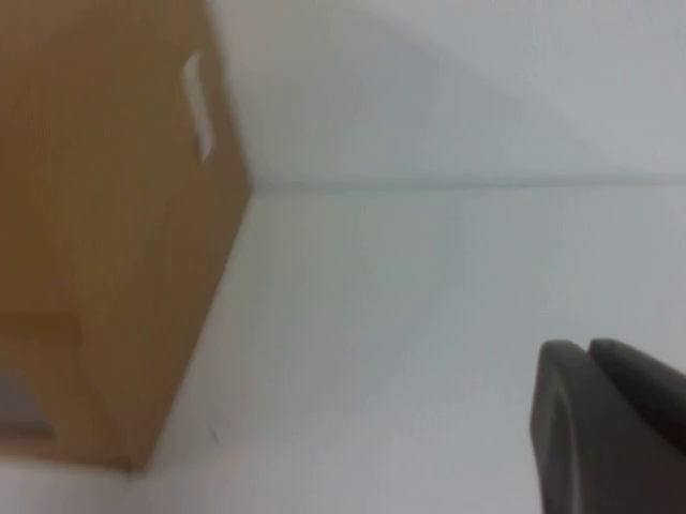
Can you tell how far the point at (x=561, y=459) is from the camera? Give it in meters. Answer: 0.073 meters
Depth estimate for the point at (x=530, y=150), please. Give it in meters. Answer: 0.631 meters
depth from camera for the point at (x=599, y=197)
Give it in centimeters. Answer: 64.5 centimeters
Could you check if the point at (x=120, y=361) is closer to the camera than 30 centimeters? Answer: nope
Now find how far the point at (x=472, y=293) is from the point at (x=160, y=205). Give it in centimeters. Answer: 27.4 centimeters
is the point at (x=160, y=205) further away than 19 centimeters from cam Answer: yep
